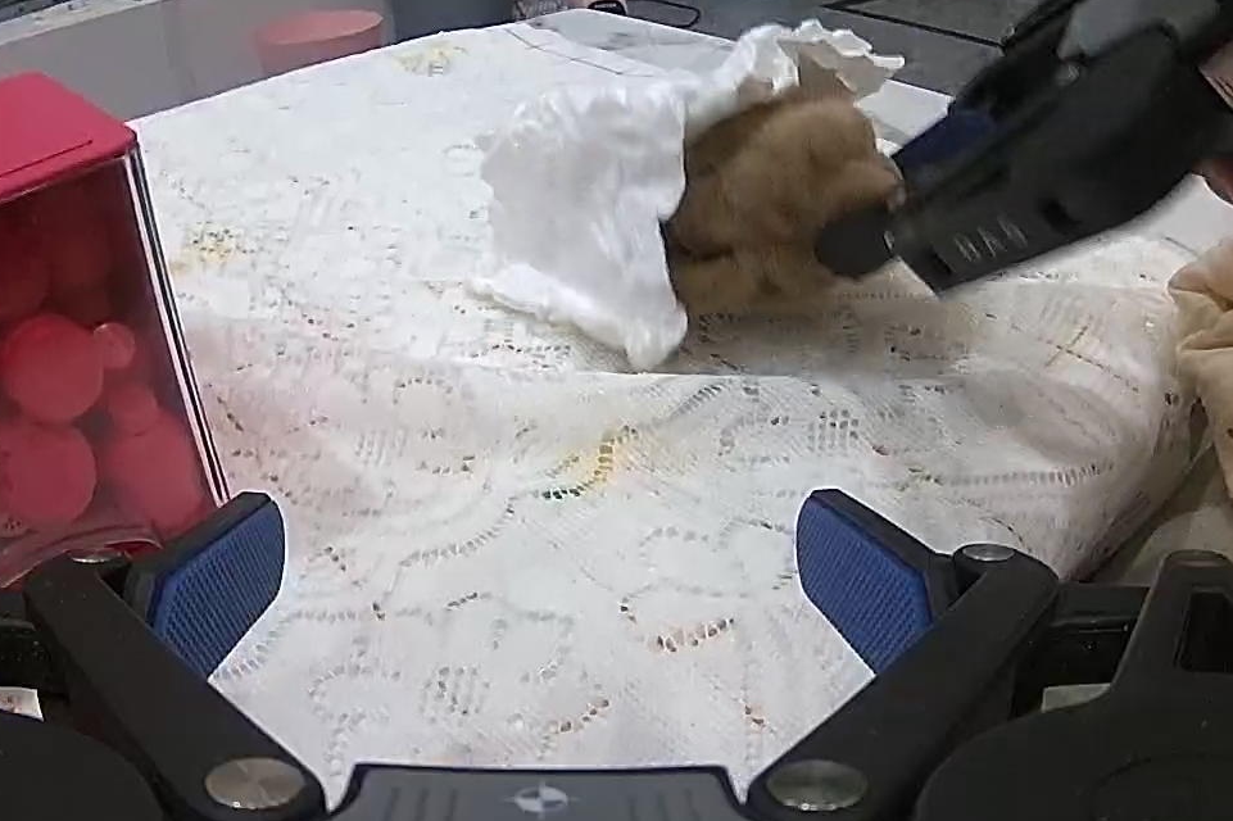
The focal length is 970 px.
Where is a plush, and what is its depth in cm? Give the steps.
Location: (774, 202)
Endpoints: (768, 87), (791, 300)
Span in pixels = √((791 − 768)² + (300 − 87)²) = 214 px
True span ≈ 6.9 cm
Distance = focal length × true span ÷ span in pixels = 970 × 6.9 ÷ 214 = 31.3 cm
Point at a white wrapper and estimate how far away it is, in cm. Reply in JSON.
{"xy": [601, 202], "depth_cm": 31.7}
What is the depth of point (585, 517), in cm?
26.2
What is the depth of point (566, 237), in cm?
33.2
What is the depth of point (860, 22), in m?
2.404
